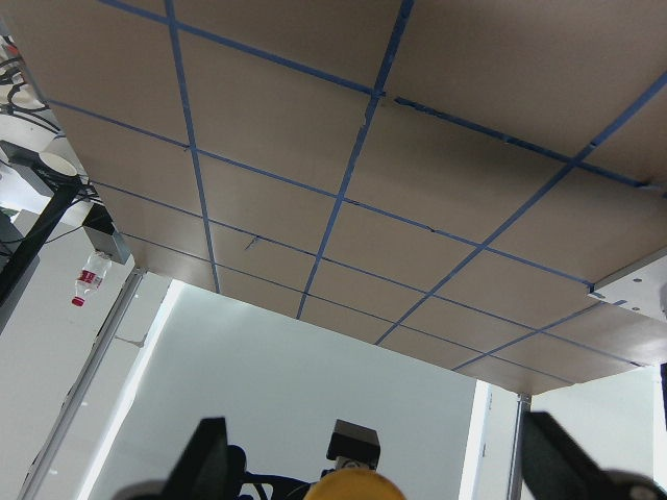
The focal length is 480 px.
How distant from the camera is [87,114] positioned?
745mm

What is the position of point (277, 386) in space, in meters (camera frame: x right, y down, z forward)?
(-0.281, 0.665, 2.351)

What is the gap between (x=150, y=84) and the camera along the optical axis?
640mm

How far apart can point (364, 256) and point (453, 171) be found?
1.087ft

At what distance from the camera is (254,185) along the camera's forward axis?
0.799 meters

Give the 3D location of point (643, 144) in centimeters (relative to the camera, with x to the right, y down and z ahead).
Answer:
(32.1, -11.0, 50.4)

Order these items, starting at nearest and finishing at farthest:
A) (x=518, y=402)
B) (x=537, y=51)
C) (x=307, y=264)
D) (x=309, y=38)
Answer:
(x=537, y=51) → (x=309, y=38) → (x=307, y=264) → (x=518, y=402)

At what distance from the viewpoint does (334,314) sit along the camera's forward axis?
4.180ft

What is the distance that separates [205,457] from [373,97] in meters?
0.492

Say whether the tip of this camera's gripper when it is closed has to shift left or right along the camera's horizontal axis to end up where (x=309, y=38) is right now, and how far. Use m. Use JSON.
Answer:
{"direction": "left", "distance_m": 0.039}

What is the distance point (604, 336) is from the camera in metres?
0.943

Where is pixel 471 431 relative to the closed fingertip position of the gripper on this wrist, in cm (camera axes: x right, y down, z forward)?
(65.6, 83.6, 222.1)

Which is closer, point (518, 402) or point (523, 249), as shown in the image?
point (523, 249)

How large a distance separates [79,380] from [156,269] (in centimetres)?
34.1

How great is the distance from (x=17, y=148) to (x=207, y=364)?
1.485 meters

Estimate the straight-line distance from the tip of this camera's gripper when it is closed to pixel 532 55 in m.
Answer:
0.412

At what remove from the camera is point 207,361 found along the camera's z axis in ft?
7.728

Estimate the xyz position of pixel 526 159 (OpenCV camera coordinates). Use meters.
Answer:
(0.226, -0.107, 0.574)

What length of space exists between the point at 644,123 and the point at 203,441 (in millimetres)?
522

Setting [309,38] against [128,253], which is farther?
[128,253]

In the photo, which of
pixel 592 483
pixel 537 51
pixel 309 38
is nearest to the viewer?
pixel 592 483

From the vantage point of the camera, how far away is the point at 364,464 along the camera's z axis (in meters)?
0.307

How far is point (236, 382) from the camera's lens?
2340 mm

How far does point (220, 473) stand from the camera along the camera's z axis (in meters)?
0.139

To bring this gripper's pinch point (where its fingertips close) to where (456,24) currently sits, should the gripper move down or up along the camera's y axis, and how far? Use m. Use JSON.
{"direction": "up", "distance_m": 0.264}

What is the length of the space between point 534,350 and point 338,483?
3.315 feet

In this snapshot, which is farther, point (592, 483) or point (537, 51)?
point (537, 51)
